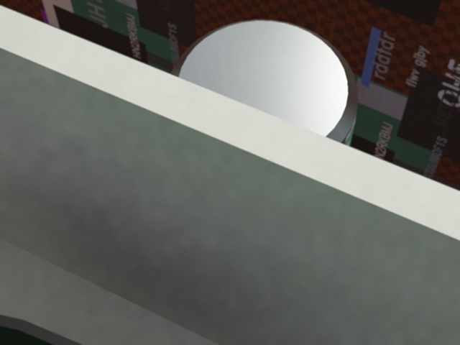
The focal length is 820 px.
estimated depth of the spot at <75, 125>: 24.7 centimetres
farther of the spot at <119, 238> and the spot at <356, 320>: the spot at <119, 238>
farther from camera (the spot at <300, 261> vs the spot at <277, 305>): the spot at <277, 305>
